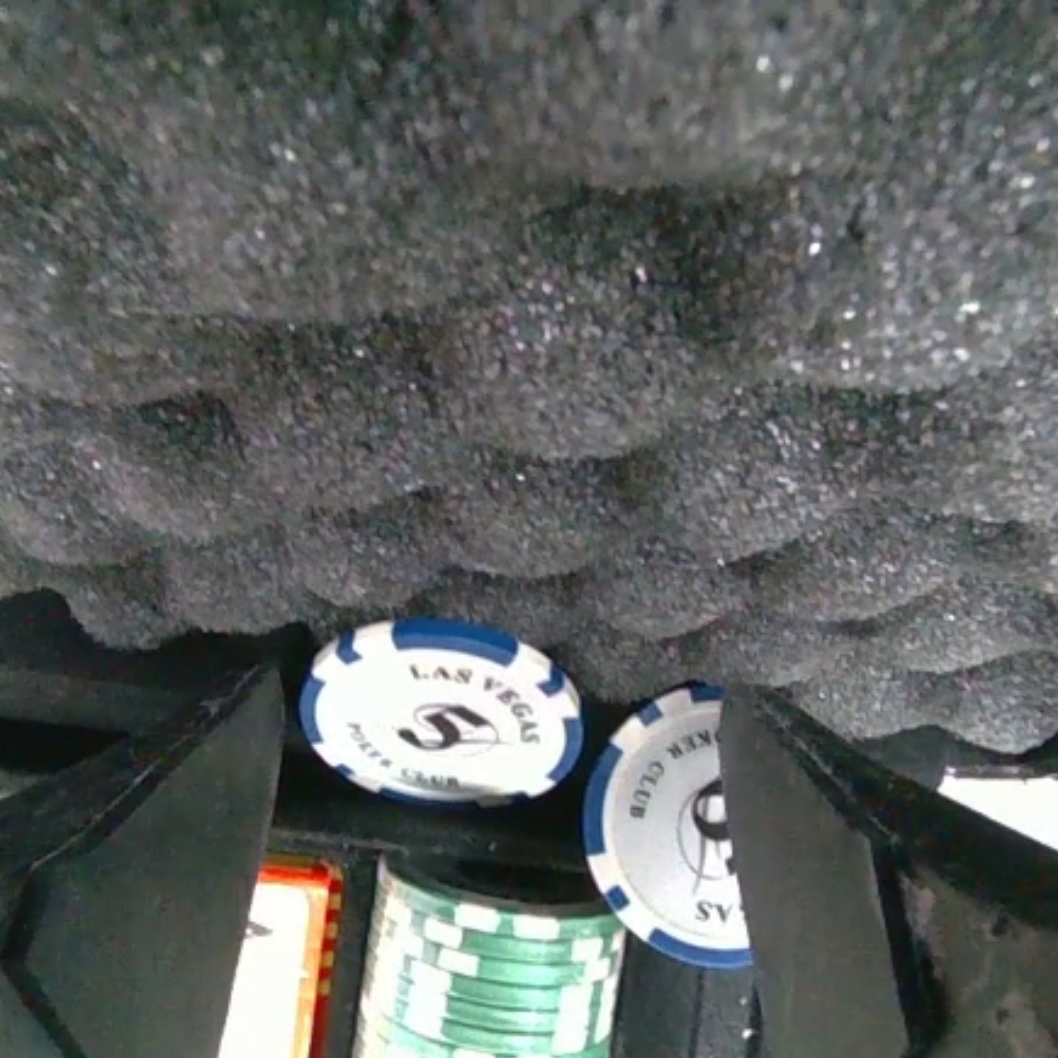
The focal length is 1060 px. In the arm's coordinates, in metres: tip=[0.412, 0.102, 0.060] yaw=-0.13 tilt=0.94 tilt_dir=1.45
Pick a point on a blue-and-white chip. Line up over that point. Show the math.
Blue-and-white chip: pixel (441, 706)
Where the gripper would land: (492, 706)
Error right in the picture ≈ -0.007 m
Error up in the picture ≈ 0.000 m
Picture right, in the arm's axes = (cos(yaw), sin(yaw)) = (cos(-0.13), sin(-0.13)) = (0.992, -0.130)
Picture up, in the arm's axes = (-sin(yaw), cos(yaw)) = (0.130, 0.992)
Move = error right × picture right + error up × picture up = -0.007 × (0.992, -0.130) + 0.000 × (0.130, 0.992) = (-0.007, 0.001) m
Target = tip + move = (0.412, 0.102) + (-0.007, 0.001) = (0.405, 0.103) m
Distance to move = √((-0.007)² + 0.001²) = 0.007 m
Lined up already (within 0.02 m)? 0.007 < 0.02, so yes
